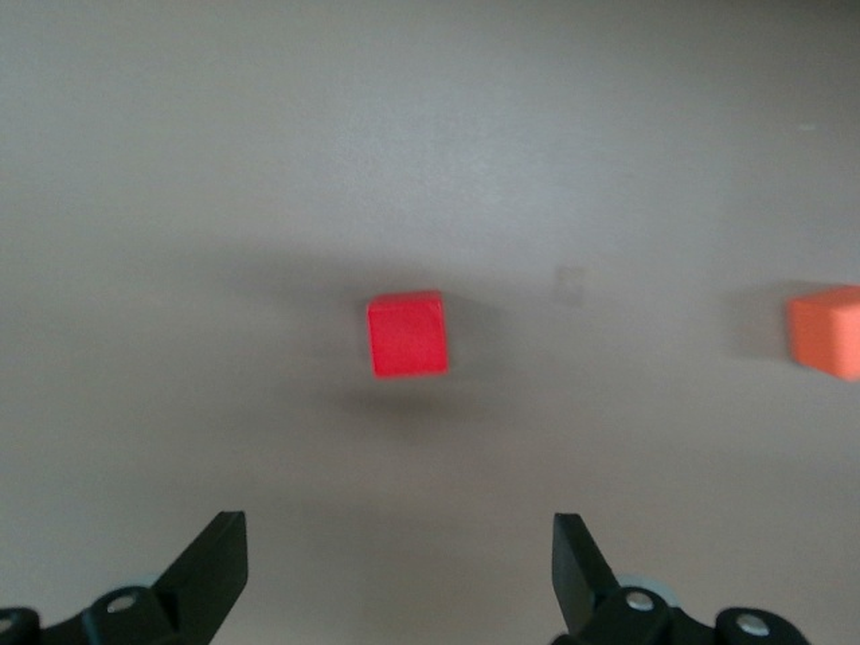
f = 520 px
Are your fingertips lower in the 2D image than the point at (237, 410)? yes
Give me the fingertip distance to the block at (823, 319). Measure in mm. 336 millimetres
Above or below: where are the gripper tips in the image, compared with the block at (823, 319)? below
